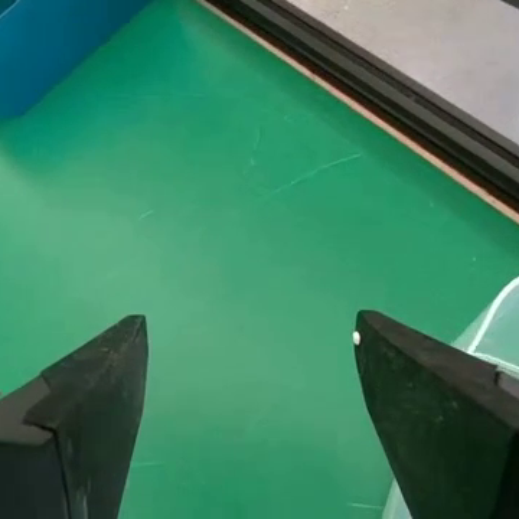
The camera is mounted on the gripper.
[request] how far is the blue basket at column 2, row 48 off the gripper line vertically in the hand cam
In centimetres, please.
[reply] 7.4 centimetres up relative to the gripper axis.
[request] Q: lateral offset of the blue basket at column 2, row 48 from the end effector's fingertips. In centimetres, please.
[reply] Should be 12.6 centimetres to the left.
[request] How much further along its pointing direction must the tool tip go to reach the level of the blue basket at column 2, row 48? In centimetres, please.
[reply] Roughly 20.3 centimetres.
